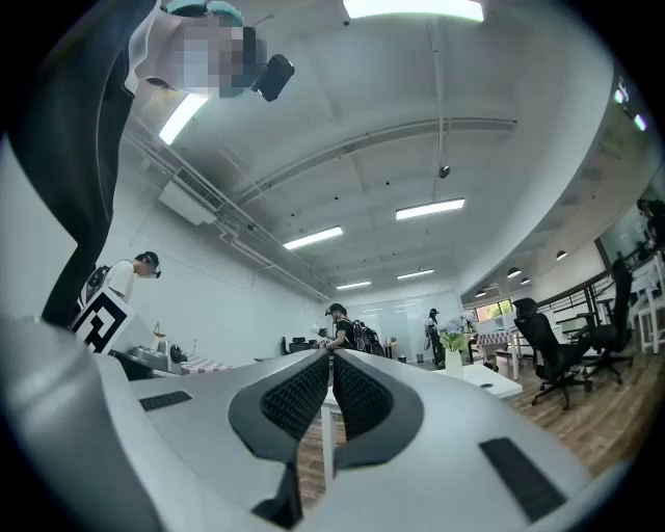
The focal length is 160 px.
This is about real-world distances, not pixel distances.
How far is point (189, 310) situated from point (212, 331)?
0.623 m

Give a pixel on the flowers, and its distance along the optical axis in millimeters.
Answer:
(453, 337), 535 millimeters

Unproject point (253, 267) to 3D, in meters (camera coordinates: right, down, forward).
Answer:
(-2.052, -0.102, 3.852)

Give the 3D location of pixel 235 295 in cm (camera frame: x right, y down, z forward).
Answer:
(-218.5, 54.8, 322.5)

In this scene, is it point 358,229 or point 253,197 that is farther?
point 358,229

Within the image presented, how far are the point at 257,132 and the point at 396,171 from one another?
7.926 ft

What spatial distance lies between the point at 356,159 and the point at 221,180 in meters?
2.392

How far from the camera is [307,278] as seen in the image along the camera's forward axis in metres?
5.814

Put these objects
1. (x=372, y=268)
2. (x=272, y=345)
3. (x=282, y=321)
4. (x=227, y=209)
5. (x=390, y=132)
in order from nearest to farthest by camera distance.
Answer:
(x=390, y=132) < (x=227, y=209) < (x=272, y=345) < (x=282, y=321) < (x=372, y=268)

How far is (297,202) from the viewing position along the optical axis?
3.167m

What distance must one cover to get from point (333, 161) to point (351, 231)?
2211 millimetres

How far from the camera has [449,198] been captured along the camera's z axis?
298.1 cm

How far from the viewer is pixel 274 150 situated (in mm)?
1892

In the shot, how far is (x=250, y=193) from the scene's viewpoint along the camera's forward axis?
2.649m

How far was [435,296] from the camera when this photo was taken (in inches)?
213.44

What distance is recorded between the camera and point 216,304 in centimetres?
277.3

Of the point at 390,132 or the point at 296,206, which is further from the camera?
the point at 296,206

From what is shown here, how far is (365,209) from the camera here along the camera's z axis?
11.407 ft
